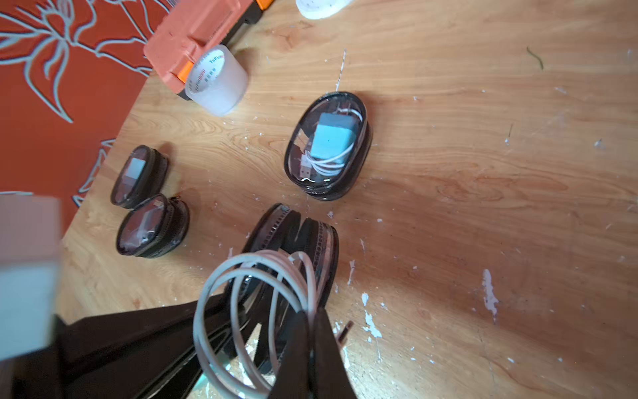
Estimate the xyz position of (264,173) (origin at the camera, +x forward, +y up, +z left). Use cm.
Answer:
(29.6, 2.7, 6.3)

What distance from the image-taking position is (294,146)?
0.244 metres

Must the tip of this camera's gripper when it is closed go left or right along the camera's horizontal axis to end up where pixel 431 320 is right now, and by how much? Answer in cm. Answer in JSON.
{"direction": "right", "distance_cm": 9.1}

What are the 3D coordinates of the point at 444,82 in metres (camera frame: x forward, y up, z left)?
(0.226, 0.105, -0.134)

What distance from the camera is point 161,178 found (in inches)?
15.22

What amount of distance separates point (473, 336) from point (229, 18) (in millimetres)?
523

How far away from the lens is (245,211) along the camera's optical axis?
0.288 meters

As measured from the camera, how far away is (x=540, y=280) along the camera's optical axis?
0.501 ft

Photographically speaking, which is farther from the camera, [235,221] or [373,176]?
[235,221]

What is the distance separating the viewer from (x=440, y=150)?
0.680ft

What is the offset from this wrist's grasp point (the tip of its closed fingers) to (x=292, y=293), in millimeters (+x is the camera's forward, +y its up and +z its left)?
(14, 6, 10)

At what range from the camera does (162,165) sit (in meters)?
0.388

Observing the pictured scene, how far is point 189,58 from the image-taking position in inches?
15.12

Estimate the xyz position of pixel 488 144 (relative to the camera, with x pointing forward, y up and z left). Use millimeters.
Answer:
(192, 40, -152)

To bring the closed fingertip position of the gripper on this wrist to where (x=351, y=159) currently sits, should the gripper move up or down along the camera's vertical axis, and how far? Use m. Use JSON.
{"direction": "up", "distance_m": 0.081}

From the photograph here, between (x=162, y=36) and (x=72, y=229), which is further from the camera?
(x=72, y=229)

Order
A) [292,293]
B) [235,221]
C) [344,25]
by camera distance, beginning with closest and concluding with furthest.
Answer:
[292,293], [235,221], [344,25]

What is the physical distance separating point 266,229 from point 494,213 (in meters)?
0.177

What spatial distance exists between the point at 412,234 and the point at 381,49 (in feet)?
0.702

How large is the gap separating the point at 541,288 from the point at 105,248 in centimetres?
59.5

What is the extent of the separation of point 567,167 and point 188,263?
0.398 meters

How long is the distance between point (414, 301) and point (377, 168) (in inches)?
4.61

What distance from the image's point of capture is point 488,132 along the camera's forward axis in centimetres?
19.4

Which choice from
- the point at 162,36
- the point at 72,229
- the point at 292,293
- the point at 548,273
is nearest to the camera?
the point at 292,293

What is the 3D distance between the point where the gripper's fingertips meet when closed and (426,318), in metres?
0.125

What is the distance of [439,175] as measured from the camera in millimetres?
201

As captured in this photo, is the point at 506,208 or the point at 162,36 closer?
the point at 506,208
